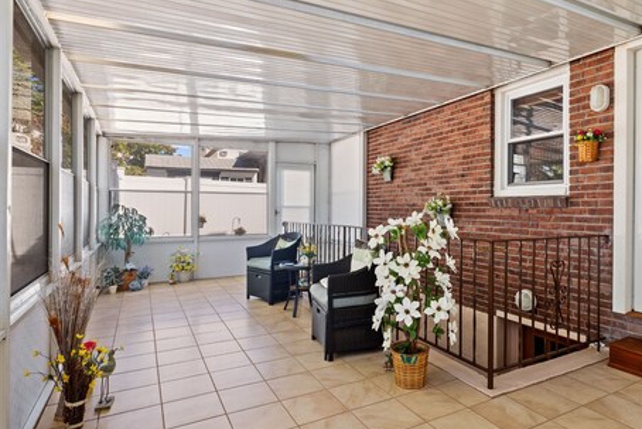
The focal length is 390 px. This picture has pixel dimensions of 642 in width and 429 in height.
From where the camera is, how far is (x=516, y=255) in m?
3.73

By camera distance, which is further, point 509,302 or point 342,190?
point 342,190

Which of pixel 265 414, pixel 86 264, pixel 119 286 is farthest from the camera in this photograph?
pixel 119 286

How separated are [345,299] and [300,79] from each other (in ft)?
7.17

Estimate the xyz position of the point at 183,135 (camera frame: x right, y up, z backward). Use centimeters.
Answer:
(-227, 134, -684)

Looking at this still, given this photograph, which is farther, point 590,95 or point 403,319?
point 590,95

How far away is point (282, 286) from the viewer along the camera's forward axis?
204 inches

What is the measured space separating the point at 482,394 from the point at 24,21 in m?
3.69

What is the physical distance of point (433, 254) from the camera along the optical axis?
8.50 feet

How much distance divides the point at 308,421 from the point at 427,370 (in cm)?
106

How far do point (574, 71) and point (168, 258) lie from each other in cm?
636

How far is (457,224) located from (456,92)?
1.54 meters

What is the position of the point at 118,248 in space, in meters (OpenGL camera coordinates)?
(-3.09, -0.52, -6.46)

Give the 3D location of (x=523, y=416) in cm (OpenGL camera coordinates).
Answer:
(120, -119, -219)

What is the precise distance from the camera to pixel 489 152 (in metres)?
4.09

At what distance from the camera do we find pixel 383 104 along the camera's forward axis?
4.80 meters

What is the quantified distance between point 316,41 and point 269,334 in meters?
2.72

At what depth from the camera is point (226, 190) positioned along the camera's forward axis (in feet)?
24.0

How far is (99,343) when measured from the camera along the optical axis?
3.86m

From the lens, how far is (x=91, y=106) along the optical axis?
5004 mm

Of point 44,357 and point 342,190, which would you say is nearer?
point 44,357

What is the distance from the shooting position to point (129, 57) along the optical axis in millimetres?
3432

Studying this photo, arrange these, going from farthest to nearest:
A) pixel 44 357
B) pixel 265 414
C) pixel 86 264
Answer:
pixel 86 264
pixel 44 357
pixel 265 414
